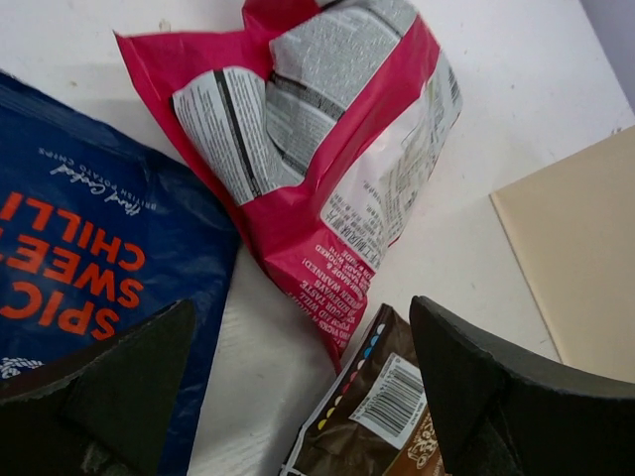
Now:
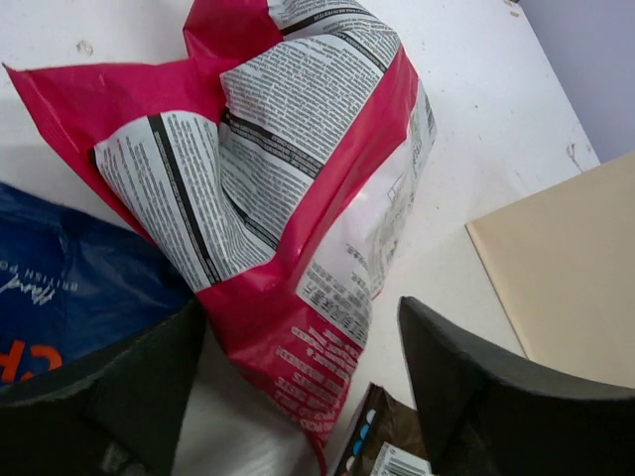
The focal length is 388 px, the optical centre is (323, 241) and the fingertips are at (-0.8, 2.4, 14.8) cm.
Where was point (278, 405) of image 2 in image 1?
[301, 305]
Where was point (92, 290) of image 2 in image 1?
[166, 210]
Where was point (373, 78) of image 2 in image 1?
[390, 43]
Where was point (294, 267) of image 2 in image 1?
[317, 188]
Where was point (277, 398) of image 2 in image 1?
[301, 298]
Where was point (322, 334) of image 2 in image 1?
[341, 254]
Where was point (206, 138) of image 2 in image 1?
[256, 89]
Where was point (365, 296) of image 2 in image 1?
[378, 226]
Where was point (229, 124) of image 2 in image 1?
[274, 82]
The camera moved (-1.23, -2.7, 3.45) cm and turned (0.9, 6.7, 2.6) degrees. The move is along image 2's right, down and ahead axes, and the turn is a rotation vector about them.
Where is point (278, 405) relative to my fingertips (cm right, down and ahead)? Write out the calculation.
Same point in image 1: (301, 305)
Lens distortion: small
Without the rotation = (301, 305) rotated by (-0.9, -6.7, -2.6) degrees = (258, 314)
Shift in y = 314 - 405 = -91 px
Pixels from centre = 314 - 241 = 73 px
Depth = (focal length · move down - pixels from centre · move ahead) / shift = (388 · (-2.7) - 73 · 3.45) / (-91) = (-1047.6 - 251.85) / (-91) = -1299.45 / (-91) = 14.3 cm
Right of the camera = (x - centre x) · depth / focal length = (278 - 323) · 14.3 / 388 = -1.7 cm
Down from the camera = (y - centre y) · depth / focal length = (405 - 241) · 14.3 / 388 = 6.0 cm
Offset = (right, down, depth) - fingertips = (-1.7, 6.0, 14.3) - (-0.8, 2.4, 14.8) = (-0.9, 3.6, -0.5) cm
Would closing now pinch that exact spot? no
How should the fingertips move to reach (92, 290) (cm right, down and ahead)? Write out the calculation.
Same point in image 1: (166, 210)
Lens distortion: small
Without the rotation = (166, 210) rotated by (-0.9, -6.7, -2.6) degrees = (109, 223)
Shift in y = 223 - 290 = -67 px
Pixels from centre = 223 - 241 = -18 px
Depth = (focal length · move down - pixels from centre · move ahead) / shift = (388 · (-2.7) - (-18) · 3.45) / (-67) = (-1047.6 - (-62.1)) / (-67) = -985.5 / (-67) = 14.7 cm
Right of the camera ≈ -8.9 cm
Down from the camera ≈ 1.9 cm
Offset = (right, down, depth) - fingertips = (-8.9, 1.9, 14.7) - (-0.8, 2.4, 14.8) = (-8.1, -0.5, -0.1) cm
Would closing now pinch that exact spot? no
